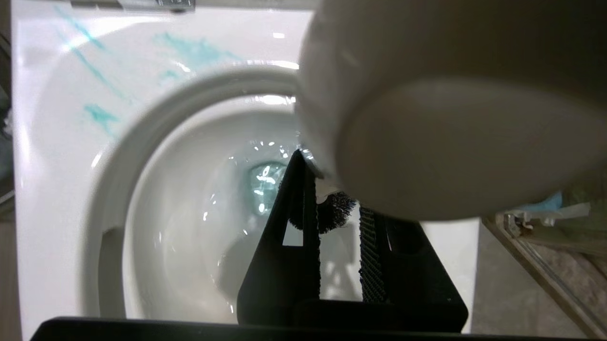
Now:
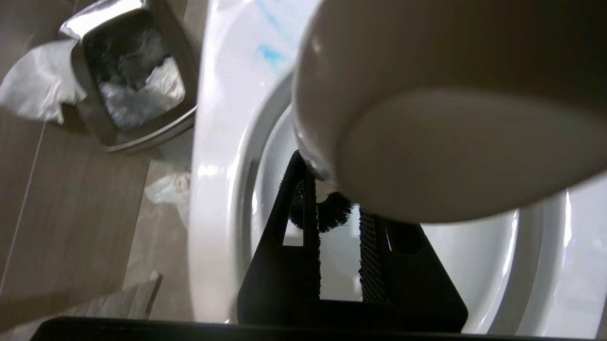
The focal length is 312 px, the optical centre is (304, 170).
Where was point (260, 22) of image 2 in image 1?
[83, 77]
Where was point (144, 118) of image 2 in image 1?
out of view
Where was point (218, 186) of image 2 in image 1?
[53, 277]
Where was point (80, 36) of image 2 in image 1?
out of view
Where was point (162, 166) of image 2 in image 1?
hidden
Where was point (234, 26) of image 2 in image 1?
[51, 84]
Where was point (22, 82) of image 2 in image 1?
out of view
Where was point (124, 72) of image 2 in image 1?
out of view
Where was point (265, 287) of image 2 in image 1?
on the gripper
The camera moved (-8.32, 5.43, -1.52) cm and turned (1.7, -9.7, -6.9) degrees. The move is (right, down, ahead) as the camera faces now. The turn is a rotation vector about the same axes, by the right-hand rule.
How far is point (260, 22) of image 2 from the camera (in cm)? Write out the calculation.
Same point in image 1: (83, 77)
Lens distortion: small
Without the rotation = (83, 77) rotated by (-1.7, 9.7, 6.9) degrees = (166, 75)
Parallax in x = 166 - 260 = -94 px
Pixels from centre = 166 - 304 = -138 px
Depth = (focal length * move right - pixels from centre * move ahead) / parallax = (312 * (-8.32) - (-138) * (-1.52)) / (-94) = (-2595.84 - 209.76) / (-94) = -2805.6 / (-94) = 29.8 cm
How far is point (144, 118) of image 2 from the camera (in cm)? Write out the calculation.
Same point in image 1: out of view, so can't triangulate
Depth: about 46.6 cm
